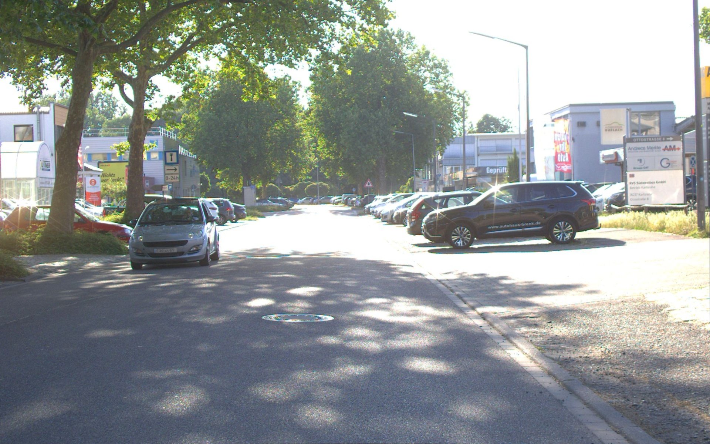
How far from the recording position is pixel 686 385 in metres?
9.89

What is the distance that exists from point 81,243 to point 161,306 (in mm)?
19436

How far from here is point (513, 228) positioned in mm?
33245

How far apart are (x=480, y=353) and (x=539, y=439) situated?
418 centimetres

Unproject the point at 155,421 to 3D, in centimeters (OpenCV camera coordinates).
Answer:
(-133, 137, 857)

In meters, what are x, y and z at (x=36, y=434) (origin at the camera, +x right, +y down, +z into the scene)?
(-2.04, 1.39, 8.17)

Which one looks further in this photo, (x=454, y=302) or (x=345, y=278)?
(x=345, y=278)

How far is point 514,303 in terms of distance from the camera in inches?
672

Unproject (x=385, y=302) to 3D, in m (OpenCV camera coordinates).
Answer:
(0.46, 1.17, 17.65)

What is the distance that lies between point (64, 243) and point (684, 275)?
20.9 metres

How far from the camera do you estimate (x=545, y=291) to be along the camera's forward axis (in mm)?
18646

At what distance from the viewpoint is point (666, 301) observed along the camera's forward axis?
15.8 m

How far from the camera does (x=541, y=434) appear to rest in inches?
329

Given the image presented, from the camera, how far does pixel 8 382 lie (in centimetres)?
1066

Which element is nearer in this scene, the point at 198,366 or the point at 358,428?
the point at 358,428

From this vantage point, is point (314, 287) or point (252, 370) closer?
point (252, 370)

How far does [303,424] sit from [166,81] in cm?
4592

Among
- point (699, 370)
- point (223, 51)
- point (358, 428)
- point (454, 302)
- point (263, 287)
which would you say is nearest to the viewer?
point (358, 428)

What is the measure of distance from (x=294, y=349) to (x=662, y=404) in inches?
167

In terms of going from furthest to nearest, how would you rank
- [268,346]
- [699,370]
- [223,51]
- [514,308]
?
[223,51] → [514,308] → [268,346] → [699,370]

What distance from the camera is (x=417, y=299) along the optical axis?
18003 millimetres

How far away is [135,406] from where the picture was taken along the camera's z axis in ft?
30.3

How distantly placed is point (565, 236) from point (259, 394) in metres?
24.3
